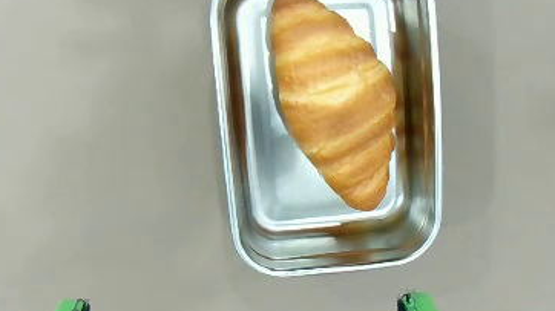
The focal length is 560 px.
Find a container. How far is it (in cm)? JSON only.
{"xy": [293, 227], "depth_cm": 38.5}
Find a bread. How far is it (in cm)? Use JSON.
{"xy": [338, 97], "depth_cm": 31.4}
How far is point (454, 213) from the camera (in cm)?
37.6
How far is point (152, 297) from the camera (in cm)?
40.3
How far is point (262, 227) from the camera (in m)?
0.383
